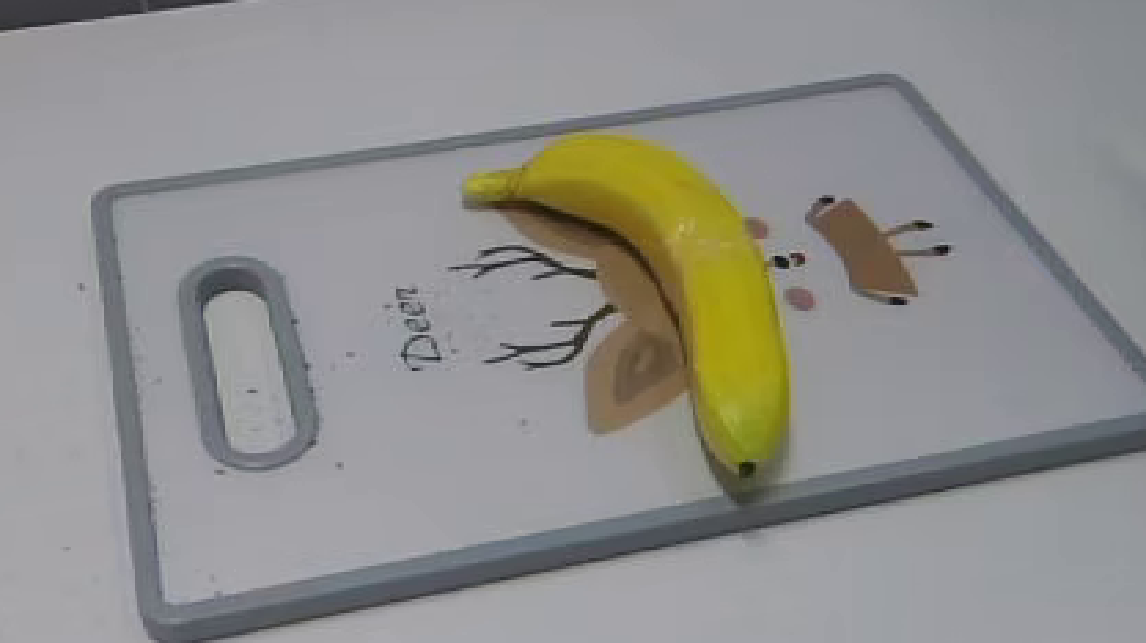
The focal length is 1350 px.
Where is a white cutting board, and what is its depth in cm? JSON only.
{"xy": [452, 468], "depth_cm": 44.4}
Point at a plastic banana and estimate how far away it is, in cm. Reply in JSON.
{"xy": [636, 188], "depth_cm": 49.4}
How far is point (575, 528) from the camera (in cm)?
42.4
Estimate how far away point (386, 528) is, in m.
0.426
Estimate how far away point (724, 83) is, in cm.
60.0
